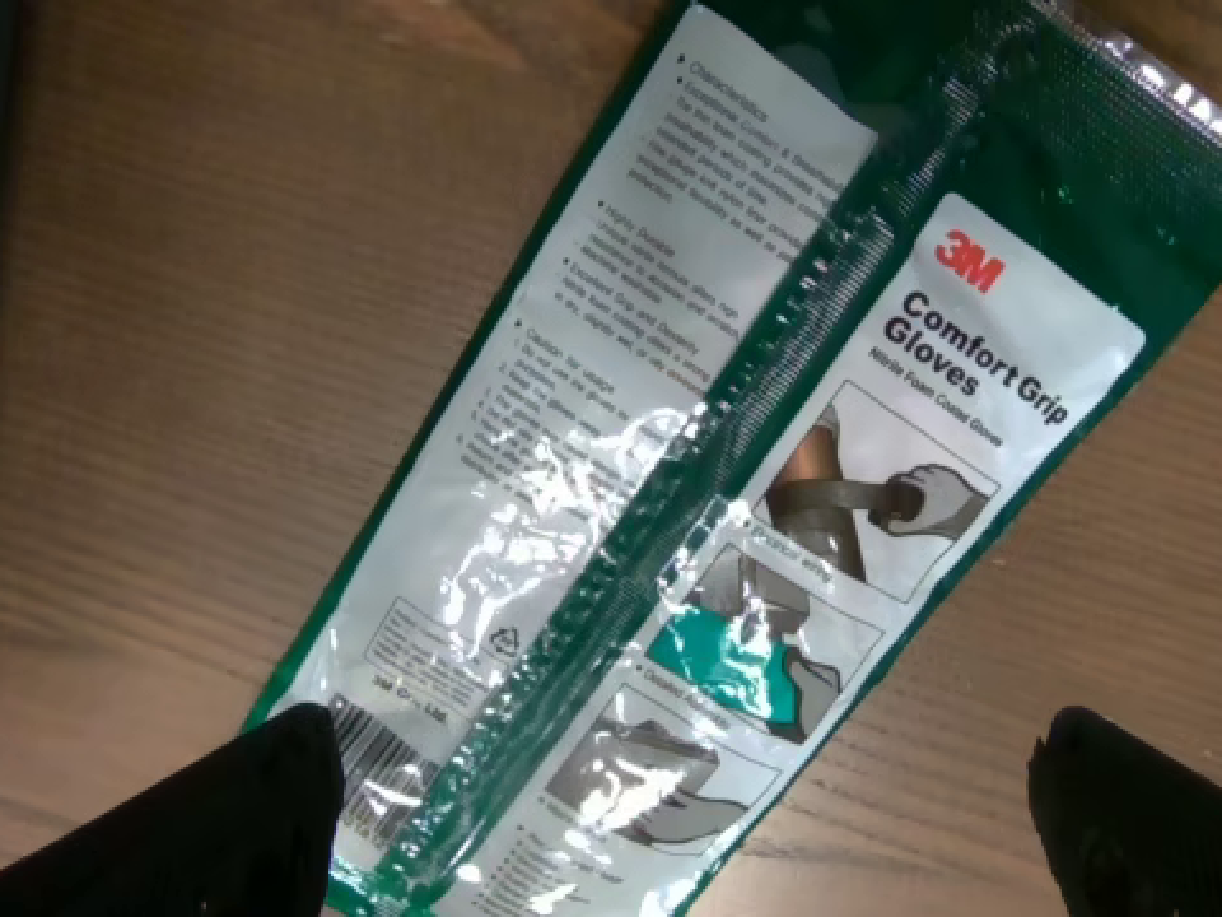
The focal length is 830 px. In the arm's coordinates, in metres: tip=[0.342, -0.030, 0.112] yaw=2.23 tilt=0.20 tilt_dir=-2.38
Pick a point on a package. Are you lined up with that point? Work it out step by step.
Package: pixel (910, 207)
Going straight down, the gripper lands at: (686, 492)
Gap right in the picture ≈ 0.047 m
Gap up in the picture ≈ 0.065 m
Picture right, in the arm's axes = (cos(yaw), sin(yaw)) = (cos(2.23), sin(2.23)) = (-0.612, 0.790)
Picture up, in the arm's axes = (-sin(yaw), cos(yaw)) = (-0.790, -0.612)
Move = gap right * picture right + gap up * picture up = 0.047 * (-0.612, 0.790) + 0.065 * (-0.790, -0.612) = (-0.080, -0.003) m
New position = tip + move = (0.342, -0.030) + (-0.080, -0.003) = (0.262, -0.033) m
Distance to move = sqrt((-0.080)^2 + (-0.003)^2) = 0.080 m
Lined up (within 0.02 m)? 0.080 >= 0.02, so no
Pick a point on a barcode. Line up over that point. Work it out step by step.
Barcode: pixel (388, 775)
Going straight down, the gripper lands at: (686, 492)
Gap right in the picture ≈ -0.081 m
Gap up in the picture ≈ -0.084 m
Picture right, in the arm's axes = (cos(yaw), sin(yaw)) = (cos(2.23), sin(2.23)) = (-0.612, 0.790)
Picture up, in the arm's axes = (-sin(yaw), cos(yaw)) = (-0.790, -0.612)
Move = gap right * picture right + gap up * picture up = -0.081 * (-0.612, 0.790) + (-0.084) * (-0.790, -0.612) = (0.116, -0.013) m
New position = tip + move = (0.342, -0.030) + (0.116, -0.013) = (0.458, -0.043) m
Distance to move = sqrt(0.116^2 + (-0.013)^2) = 0.117 m
Lined up to begin with (within 0.02 m)? 0.117 >= 0.02, so no
